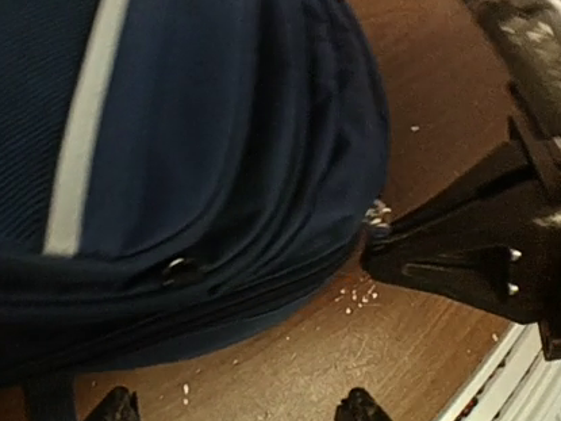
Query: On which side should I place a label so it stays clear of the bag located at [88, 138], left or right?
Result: right
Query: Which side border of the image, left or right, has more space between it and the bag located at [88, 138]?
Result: right
